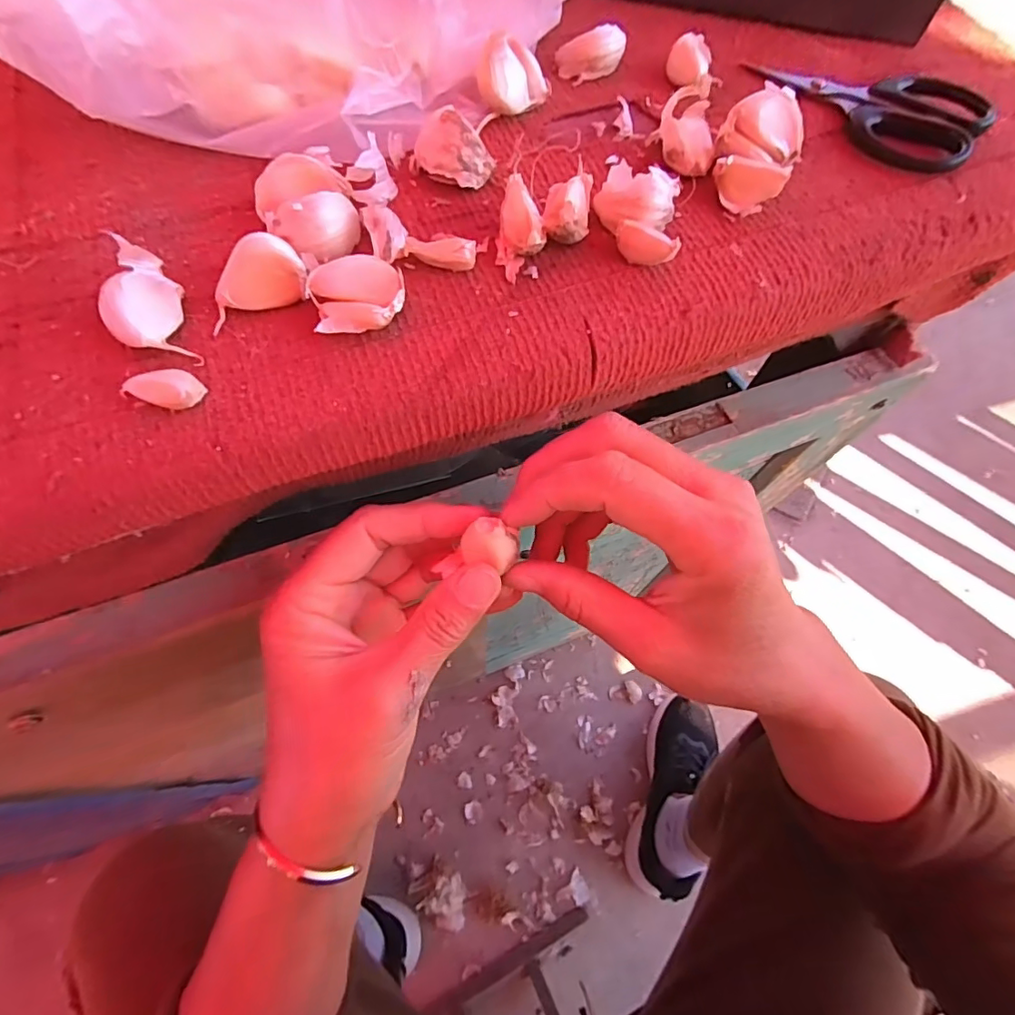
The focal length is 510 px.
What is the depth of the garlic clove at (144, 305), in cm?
16.8
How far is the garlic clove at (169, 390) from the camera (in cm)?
16.6
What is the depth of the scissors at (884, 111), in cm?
24.0
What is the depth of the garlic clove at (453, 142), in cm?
20.9
